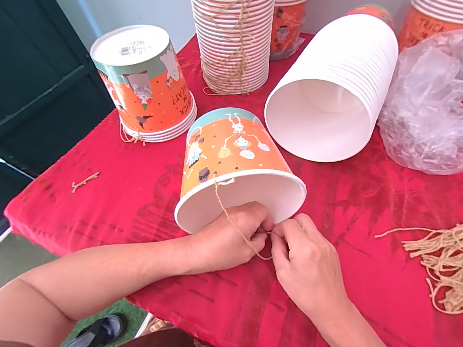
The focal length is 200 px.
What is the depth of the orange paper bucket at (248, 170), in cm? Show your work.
Edge pixels: (180, 188), (306, 188)
Real span ≈ 17.5 cm
Span in pixels = 306 - 180 = 126 px
Depth = focal length * real span / span in pixels = 200 * 17.5 / 126 = 27.8 cm
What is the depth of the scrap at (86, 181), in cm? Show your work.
Edge pixels: (70, 191), (99, 172)
Real span ≈ 6.6 cm
Span in pixels = sqrt((99 - 70)^2 + (191 - 172)^2) = 35 px
Depth = focal length * real span / span in pixels = 200 * 6.6 / 35 = 37.7 cm
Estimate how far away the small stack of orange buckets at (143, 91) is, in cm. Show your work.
Edge pixels: (123, 27), (166, 141)
Real span ≈ 23.9 cm
Span in pixels = sqrt((166 - 123)^2 + (141 - 27)^2) = 122 px
Depth = focal length * real span / span in pixels = 200 * 23.9 / 122 = 39.2 cm
